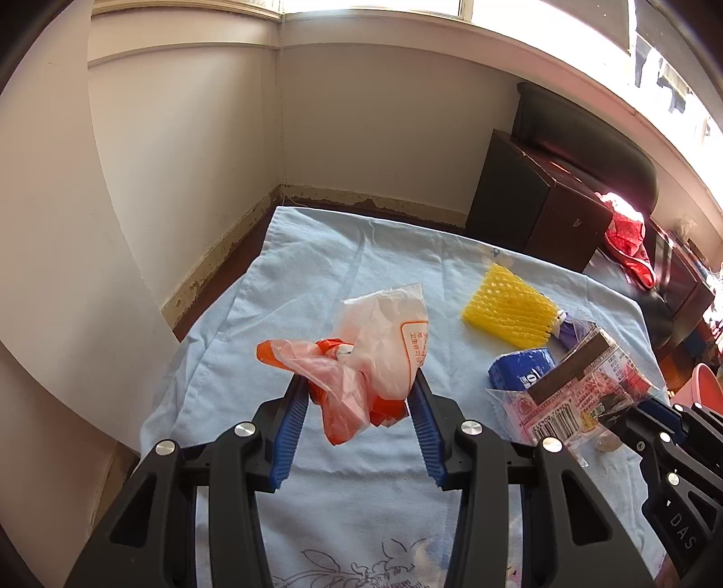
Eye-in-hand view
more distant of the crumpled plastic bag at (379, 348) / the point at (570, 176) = point at (570, 176)
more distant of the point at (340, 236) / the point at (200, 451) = point at (340, 236)
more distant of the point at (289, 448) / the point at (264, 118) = point at (264, 118)
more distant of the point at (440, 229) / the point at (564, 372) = point at (440, 229)
